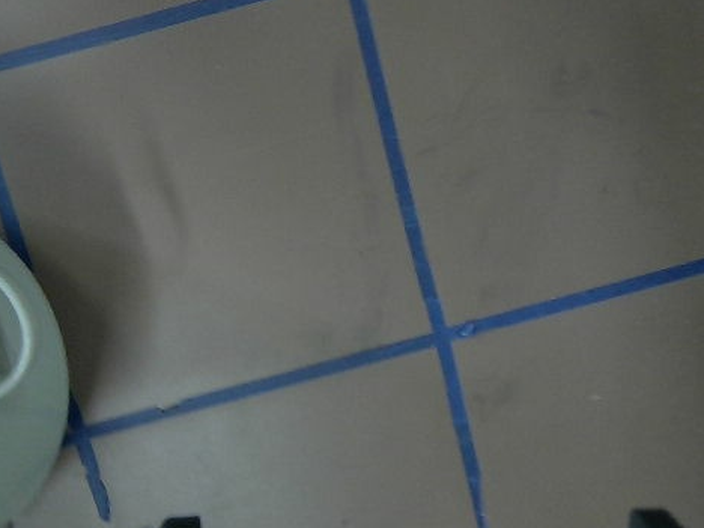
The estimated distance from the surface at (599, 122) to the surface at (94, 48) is 12 in.
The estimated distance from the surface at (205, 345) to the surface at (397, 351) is 5 in.
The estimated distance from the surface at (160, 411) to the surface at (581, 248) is 12 in.
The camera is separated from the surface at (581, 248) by 18 in.
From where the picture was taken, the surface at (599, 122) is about 17 in away.
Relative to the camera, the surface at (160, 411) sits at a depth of 18 in.
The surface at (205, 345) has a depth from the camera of 18 in.
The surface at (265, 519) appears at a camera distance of 18 in.
